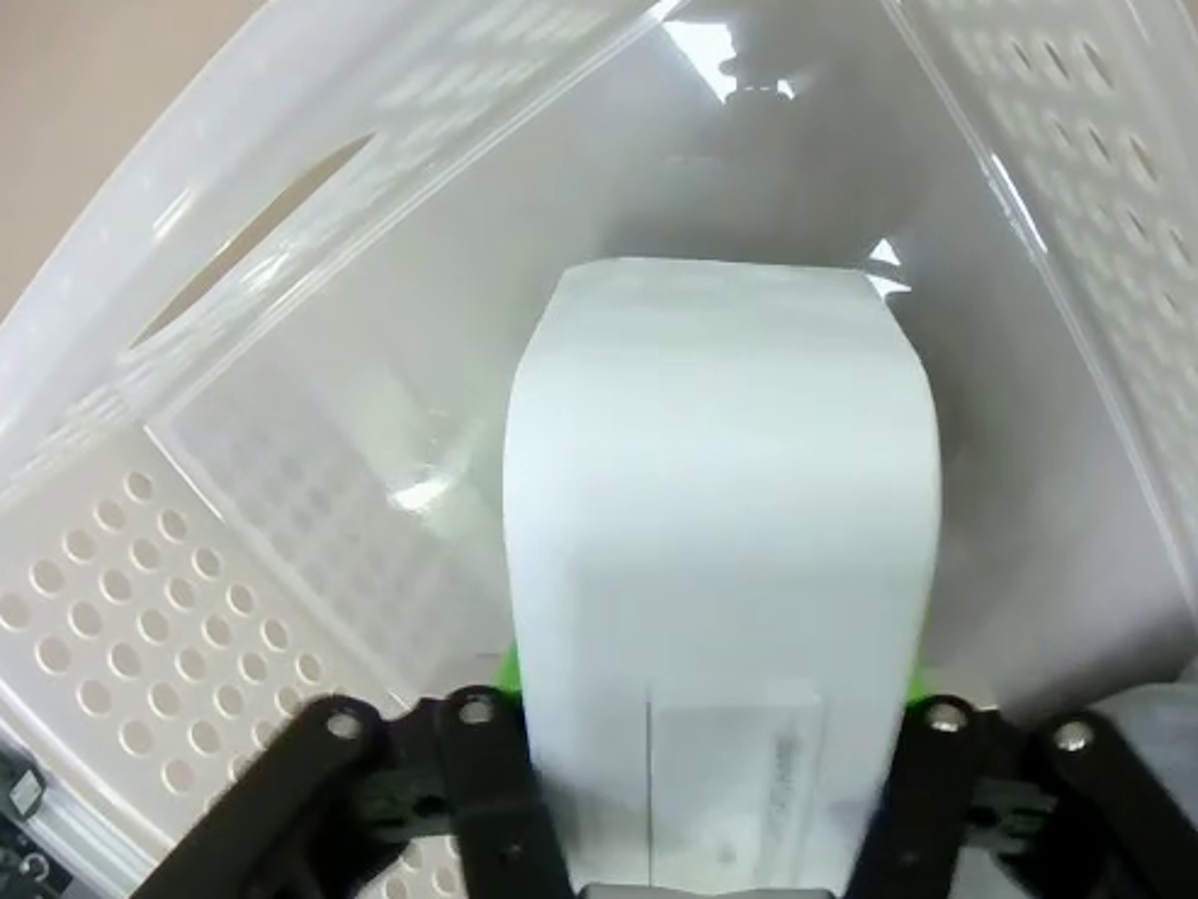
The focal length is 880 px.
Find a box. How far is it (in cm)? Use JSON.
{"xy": [720, 496], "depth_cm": 8.2}
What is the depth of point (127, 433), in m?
0.183
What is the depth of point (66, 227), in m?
0.172
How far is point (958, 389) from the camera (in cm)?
16.5
